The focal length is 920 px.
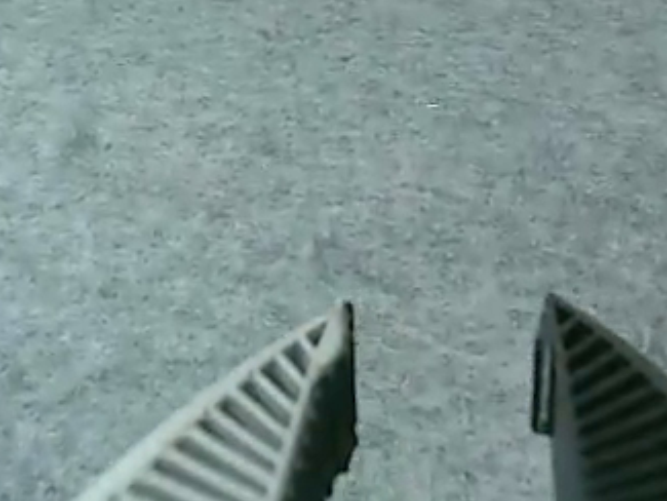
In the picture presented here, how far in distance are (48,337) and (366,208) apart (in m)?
0.105

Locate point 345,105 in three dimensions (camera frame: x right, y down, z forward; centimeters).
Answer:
(0.4, -5.5, 35.3)

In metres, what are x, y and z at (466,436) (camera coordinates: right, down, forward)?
(0.035, 0.049, 0.245)

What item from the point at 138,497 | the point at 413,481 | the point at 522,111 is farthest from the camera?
the point at 522,111

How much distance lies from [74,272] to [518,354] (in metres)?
0.136

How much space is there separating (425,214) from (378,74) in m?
0.080

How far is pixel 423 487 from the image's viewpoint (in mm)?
235

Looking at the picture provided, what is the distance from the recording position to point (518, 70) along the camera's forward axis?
0.372m

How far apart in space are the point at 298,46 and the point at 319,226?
103 millimetres

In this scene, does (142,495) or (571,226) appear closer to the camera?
(142,495)

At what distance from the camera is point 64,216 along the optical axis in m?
0.310

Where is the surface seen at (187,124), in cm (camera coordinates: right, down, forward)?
(-5.2, -4.6, 34.3)

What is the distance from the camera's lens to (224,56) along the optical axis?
37.1 cm

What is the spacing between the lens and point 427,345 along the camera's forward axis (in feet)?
0.881

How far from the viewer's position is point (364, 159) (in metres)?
0.333

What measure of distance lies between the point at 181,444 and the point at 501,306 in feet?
0.618

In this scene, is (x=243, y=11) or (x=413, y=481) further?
(x=243, y=11)

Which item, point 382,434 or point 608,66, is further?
point 608,66

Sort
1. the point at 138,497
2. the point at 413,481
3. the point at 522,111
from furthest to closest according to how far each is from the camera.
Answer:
the point at 522,111 > the point at 413,481 > the point at 138,497

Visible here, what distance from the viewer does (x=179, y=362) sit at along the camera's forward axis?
0.272 metres

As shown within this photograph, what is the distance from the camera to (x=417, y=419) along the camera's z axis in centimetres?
24.9

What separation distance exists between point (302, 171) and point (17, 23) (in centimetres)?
14.2

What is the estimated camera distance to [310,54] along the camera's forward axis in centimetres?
37.4
